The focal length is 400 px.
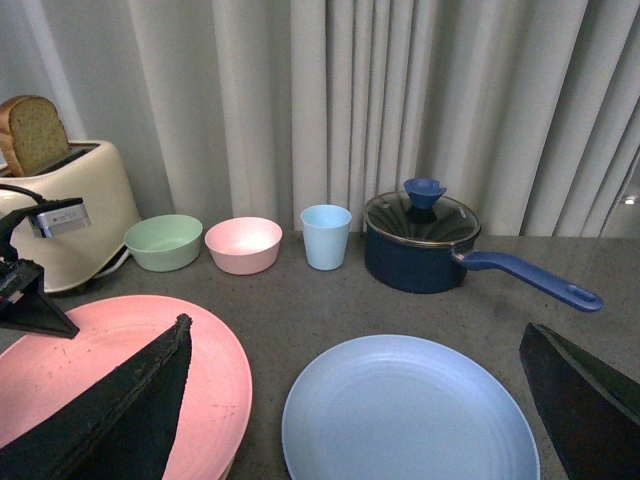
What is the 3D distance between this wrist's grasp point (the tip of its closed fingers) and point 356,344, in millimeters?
353

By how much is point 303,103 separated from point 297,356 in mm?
372

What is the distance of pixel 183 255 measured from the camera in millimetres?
609

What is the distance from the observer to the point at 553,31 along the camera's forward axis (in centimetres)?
55.9

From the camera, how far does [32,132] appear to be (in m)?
0.529

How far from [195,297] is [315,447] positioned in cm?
28.6

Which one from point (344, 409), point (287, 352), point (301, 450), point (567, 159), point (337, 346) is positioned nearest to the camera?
point (301, 450)

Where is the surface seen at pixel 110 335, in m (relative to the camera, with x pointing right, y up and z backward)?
(-0.227, -0.098, -0.427)

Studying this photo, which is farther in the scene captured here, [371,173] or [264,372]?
[371,173]

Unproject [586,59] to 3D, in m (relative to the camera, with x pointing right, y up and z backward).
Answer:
(0.394, 0.275, -0.584)

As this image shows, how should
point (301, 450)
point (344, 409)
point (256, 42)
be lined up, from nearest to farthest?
point (301, 450), point (344, 409), point (256, 42)

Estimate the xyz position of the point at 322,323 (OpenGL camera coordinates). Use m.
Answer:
(0.003, -0.101, -0.513)

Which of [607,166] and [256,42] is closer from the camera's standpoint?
[256,42]

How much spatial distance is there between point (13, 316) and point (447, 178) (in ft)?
2.046

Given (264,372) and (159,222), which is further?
(159,222)

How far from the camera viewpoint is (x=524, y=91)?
2.023ft

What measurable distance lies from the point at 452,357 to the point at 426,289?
144 mm

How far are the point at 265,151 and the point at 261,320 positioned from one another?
0.291m

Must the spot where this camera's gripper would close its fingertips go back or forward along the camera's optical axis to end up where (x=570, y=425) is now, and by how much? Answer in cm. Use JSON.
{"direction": "back", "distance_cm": 1.7}

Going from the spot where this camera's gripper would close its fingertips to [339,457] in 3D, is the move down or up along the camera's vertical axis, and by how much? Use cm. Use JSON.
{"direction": "down", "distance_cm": 16.6}

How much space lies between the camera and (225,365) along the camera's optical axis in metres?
0.395

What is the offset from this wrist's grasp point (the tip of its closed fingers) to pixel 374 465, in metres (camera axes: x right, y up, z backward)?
(0.039, -0.171, -0.245)

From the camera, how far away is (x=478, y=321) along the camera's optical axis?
520mm

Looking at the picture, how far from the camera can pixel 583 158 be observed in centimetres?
66.6

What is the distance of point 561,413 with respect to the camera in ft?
0.281

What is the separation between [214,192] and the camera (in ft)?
2.405

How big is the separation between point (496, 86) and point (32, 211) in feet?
2.111
